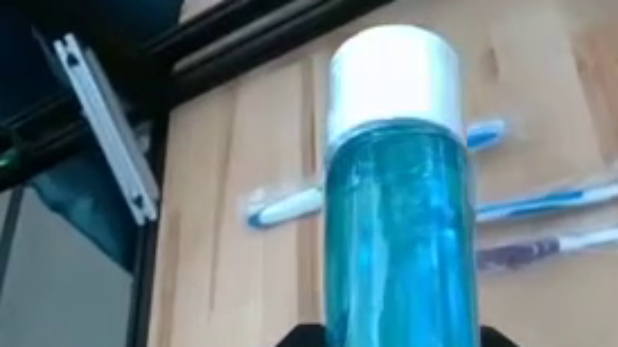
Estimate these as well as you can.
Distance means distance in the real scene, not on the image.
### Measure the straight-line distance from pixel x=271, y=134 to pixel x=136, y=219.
Somewhere around 131 millimetres.

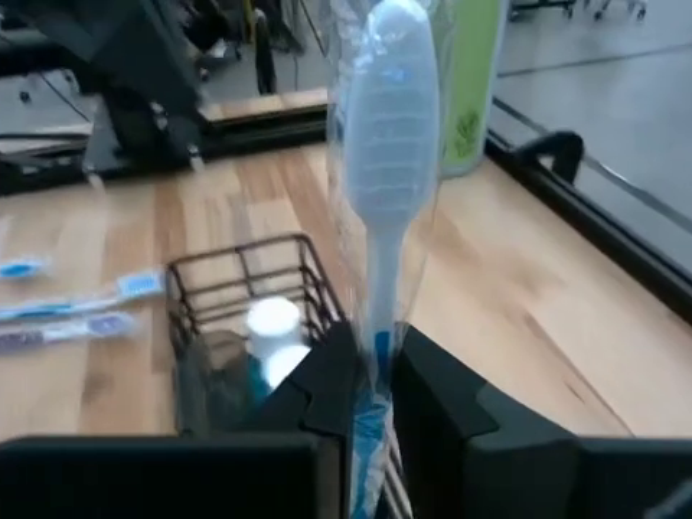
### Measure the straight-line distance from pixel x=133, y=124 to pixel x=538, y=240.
Somewhere around 415 millimetres.

